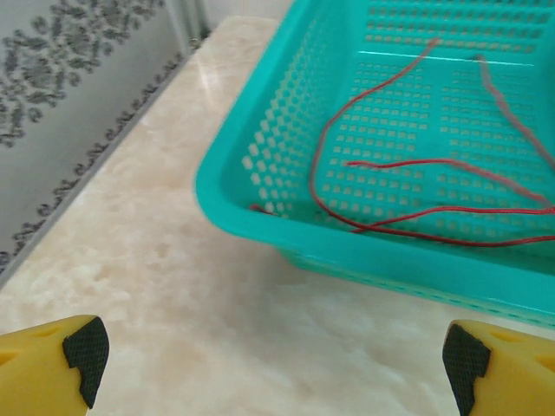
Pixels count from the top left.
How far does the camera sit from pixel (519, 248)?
9.3 inches
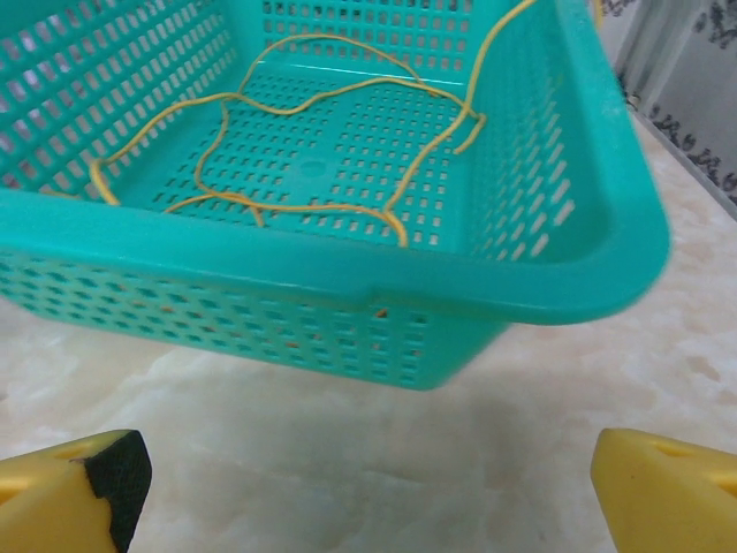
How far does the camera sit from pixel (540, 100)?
7.1 inches
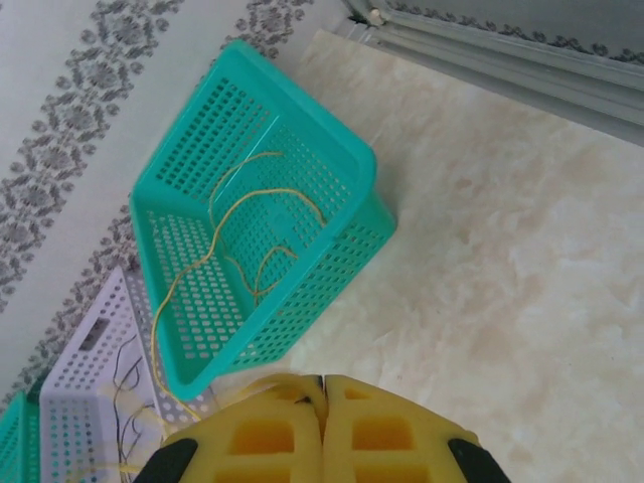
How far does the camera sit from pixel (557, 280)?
10.5 inches
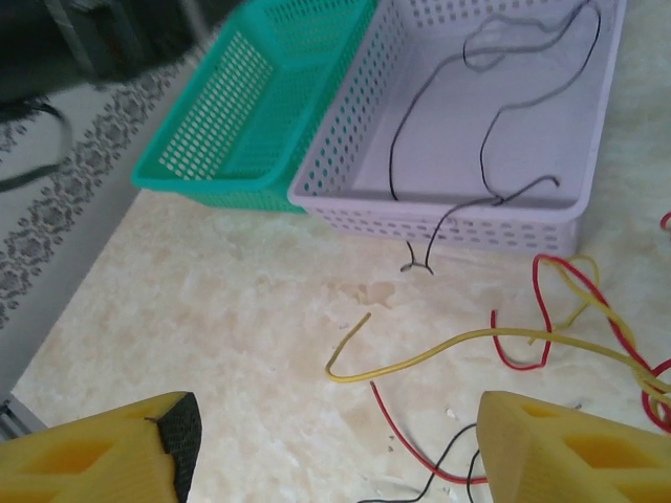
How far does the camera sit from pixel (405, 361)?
13.9 inches
